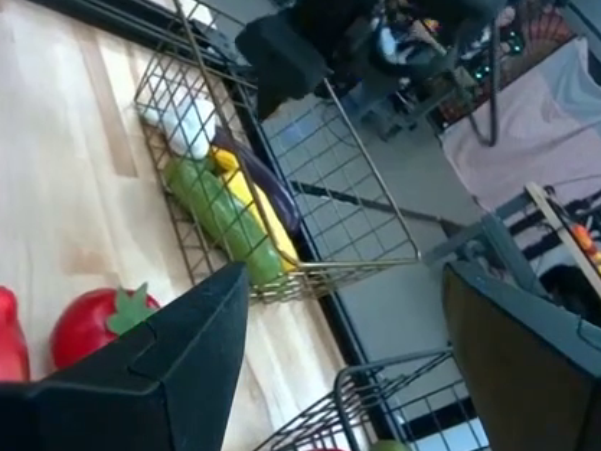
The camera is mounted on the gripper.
What does the green cucumber at pixel [226, 222] measure lengthwise?
approx. 14.5 centimetres
Tell me the width of the green cucumber at pixel [226, 222] in the real world.
approx. 4.0 centimetres
How far is it from the tomato at pixel [108, 310] over to the green cucumber at pixel [226, 222]?
approx. 17.0 centimetres
